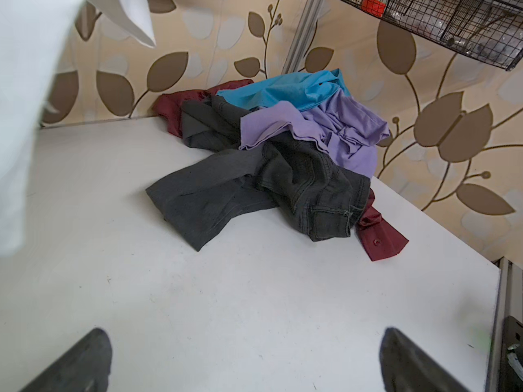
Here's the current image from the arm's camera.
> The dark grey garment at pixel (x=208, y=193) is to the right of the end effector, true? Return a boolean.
false
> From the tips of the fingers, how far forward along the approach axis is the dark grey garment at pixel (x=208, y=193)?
It's 33.8 cm.
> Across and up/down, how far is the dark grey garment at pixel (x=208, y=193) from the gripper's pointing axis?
Move 5.9 cm to the left and 12.2 cm down.
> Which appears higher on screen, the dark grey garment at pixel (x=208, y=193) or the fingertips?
The dark grey garment at pixel (x=208, y=193) is higher in the picture.
